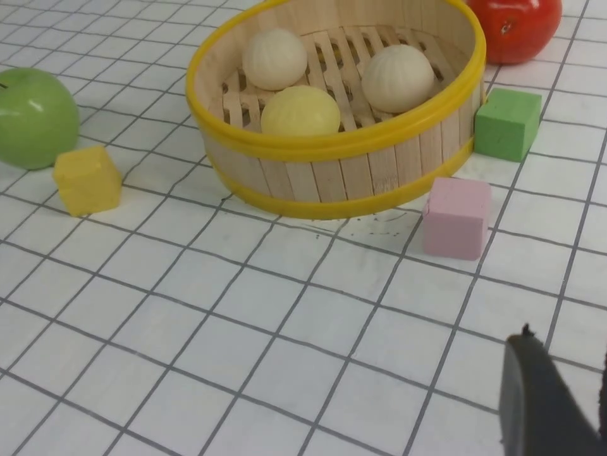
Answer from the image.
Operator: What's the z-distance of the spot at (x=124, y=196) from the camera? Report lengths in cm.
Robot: 45.7
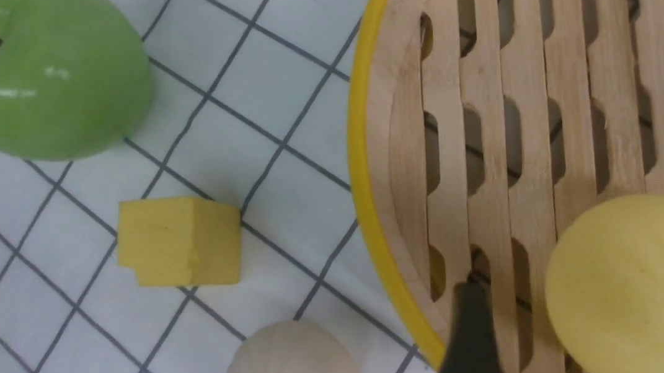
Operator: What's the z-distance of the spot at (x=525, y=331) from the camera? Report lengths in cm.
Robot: 18.6
